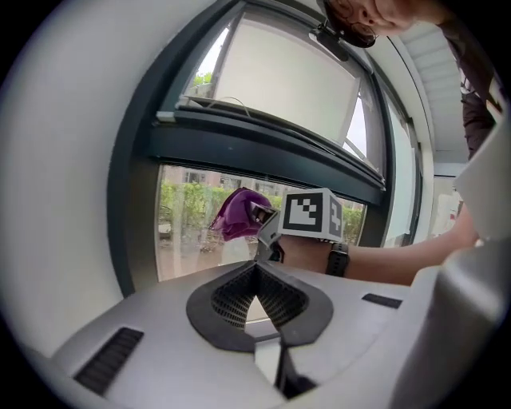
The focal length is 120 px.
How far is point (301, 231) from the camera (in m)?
0.14
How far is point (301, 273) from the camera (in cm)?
7.6
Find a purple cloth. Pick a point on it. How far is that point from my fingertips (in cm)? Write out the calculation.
Where the fingertips would meet: at (264, 258), depth ≈ 11.0 cm
Purple cloth: at (233, 220), depth ≈ 27.6 cm
Forward = object depth − fingertip depth = 27.6 − 11.0 = 16.6 cm
Right of the fingertips ≈ -6.0 cm
Down from the fingertips ≈ -1.3 cm
Straight-line distance = √(forward² + right² + down²) = √(16.6² + (-6.0)² + (-1.3)²) = 17.7 cm
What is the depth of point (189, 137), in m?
0.19
